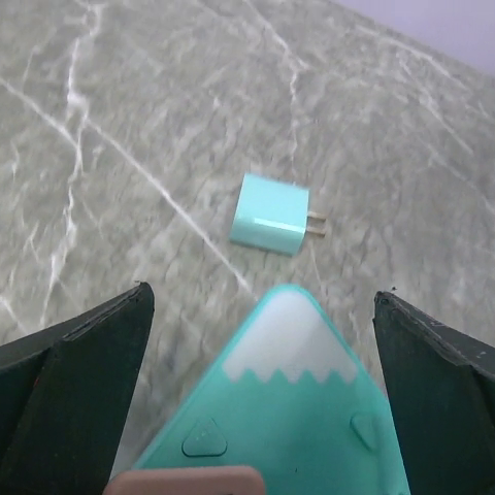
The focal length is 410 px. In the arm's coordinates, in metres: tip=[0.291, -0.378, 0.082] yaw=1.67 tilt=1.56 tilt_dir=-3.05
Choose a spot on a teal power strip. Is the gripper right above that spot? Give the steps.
Teal power strip: at (290, 406)
Spot straight below the gripper: (251, 325)
Gap right in the image ≈ 0.018 m
Gap up in the image ≈ -0.029 m
Image right, in the arm's axes = (cos(yaw), sin(yaw)) = (cos(1.67), sin(1.67)) = (-0.099, 0.995)
Image up, in the arm's axes = (-sin(yaw), cos(yaw)) = (-0.995, -0.099)
Move = gap right · image right + gap up · image up = 0.018 · (-0.099, 0.995) + (-0.029) · (-0.995, -0.099) = (0.027, 0.021) m
New position = tip + move = (0.291, -0.378) + (0.027, 0.021) = (0.318, -0.357) m
Distance to move = √(0.027² + 0.021²) = 0.034 m
Lined up (within 0.02 m)? 0.034 ≥ 0.02, so no
